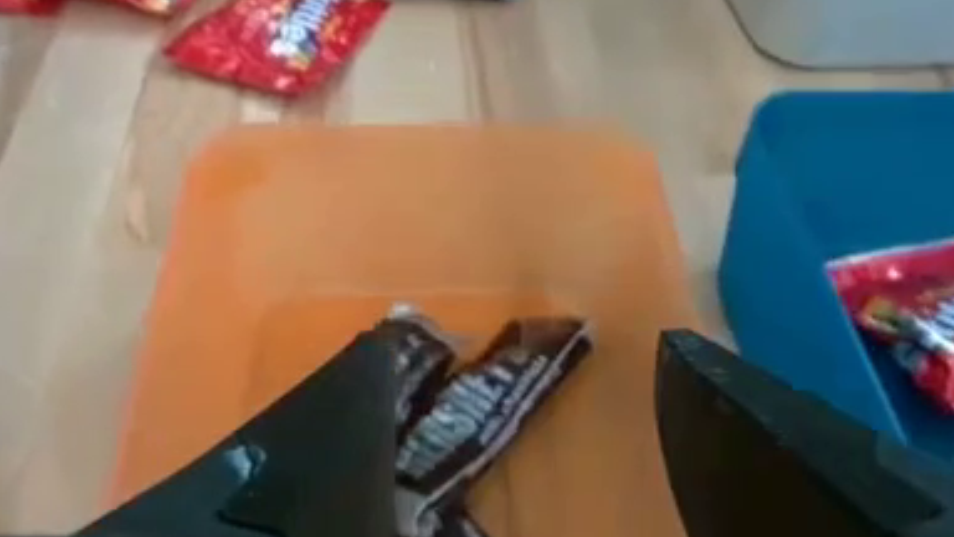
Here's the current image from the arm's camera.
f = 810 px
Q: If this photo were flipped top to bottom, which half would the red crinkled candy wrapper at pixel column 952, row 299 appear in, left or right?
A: right
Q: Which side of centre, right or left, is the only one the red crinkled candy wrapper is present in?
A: right
